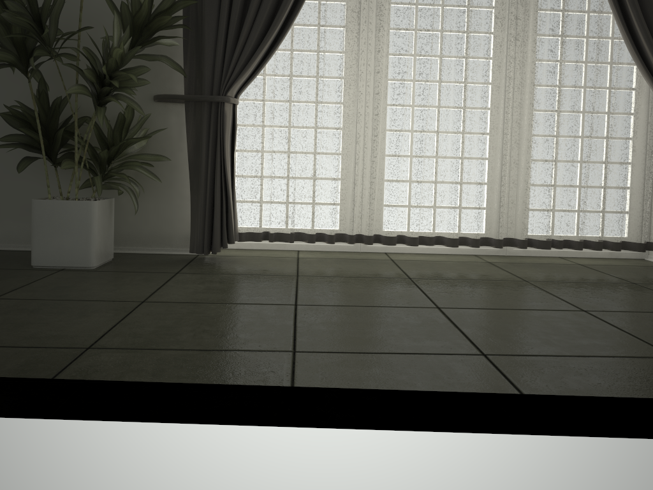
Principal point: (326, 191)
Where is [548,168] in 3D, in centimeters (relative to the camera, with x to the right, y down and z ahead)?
(137, -15, 348)

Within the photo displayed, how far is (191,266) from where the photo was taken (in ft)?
10.1

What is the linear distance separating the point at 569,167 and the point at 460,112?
30.6 inches

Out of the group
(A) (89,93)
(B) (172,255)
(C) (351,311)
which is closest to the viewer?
(C) (351,311)

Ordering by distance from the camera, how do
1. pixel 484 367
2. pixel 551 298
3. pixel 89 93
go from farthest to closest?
1. pixel 89 93
2. pixel 551 298
3. pixel 484 367

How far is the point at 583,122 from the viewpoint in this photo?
351 cm

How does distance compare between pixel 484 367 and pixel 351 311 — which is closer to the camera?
pixel 484 367

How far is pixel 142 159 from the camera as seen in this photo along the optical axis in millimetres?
3203

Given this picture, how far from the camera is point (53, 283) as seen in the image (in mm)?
2547

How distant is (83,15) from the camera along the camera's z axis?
135 inches

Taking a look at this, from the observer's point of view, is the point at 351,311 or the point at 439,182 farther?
the point at 439,182

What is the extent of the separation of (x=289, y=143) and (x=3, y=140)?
156cm

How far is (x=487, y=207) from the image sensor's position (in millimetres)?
3569

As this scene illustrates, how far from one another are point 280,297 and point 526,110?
2047 millimetres

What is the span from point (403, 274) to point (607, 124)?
164cm

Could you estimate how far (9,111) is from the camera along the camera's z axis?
10.1ft

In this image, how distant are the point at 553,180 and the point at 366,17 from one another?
4.99 feet

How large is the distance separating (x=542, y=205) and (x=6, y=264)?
3091 mm

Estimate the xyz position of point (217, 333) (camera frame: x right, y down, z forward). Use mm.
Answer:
(-364, 471, 1873)

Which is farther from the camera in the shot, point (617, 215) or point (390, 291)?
point (617, 215)

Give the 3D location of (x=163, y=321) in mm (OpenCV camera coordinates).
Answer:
(-575, 459, 1987)

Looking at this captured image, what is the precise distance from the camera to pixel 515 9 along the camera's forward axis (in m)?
3.77

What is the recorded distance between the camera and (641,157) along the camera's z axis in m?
3.54
